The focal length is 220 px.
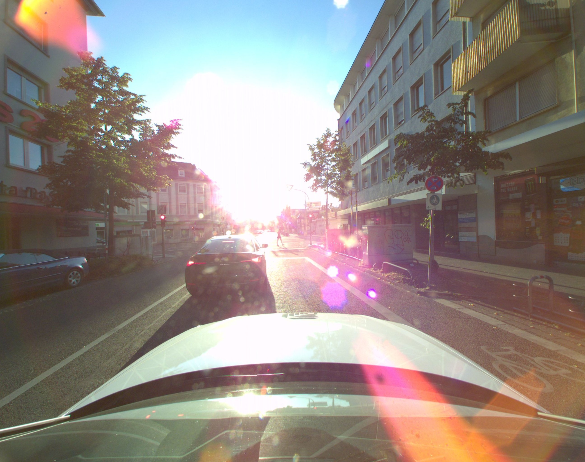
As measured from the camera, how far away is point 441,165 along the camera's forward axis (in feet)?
19.3

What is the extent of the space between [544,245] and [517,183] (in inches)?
90.0

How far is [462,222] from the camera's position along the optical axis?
9.99m

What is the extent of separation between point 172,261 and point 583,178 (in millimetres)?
17458

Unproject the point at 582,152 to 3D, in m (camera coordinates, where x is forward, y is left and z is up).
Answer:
(6.22, -8.14, 2.17)

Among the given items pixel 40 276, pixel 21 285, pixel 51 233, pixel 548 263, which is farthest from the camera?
pixel 51 233

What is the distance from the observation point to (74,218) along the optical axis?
1023 centimetres

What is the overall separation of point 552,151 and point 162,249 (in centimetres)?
2855

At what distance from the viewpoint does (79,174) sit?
9071 millimetres

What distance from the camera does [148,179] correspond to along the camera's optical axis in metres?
10.3

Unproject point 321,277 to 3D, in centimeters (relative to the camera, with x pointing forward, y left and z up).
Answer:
(707, -81, -152)

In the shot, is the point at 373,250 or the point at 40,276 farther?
the point at 373,250

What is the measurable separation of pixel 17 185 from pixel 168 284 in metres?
9.55

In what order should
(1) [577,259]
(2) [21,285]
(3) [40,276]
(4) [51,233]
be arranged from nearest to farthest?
(2) [21,285] < (3) [40,276] < (1) [577,259] < (4) [51,233]

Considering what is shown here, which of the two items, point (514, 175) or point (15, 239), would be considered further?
point (15, 239)

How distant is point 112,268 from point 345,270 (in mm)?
9407

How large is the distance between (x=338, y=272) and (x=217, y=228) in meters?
43.1

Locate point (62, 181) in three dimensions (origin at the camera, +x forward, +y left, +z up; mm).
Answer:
(9650, 10317, 2117)

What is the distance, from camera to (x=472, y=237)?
959 centimetres

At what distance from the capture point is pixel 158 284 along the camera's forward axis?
262 inches

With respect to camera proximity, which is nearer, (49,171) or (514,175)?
(514,175)

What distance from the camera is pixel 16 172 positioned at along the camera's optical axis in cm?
965

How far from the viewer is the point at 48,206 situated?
10998 millimetres
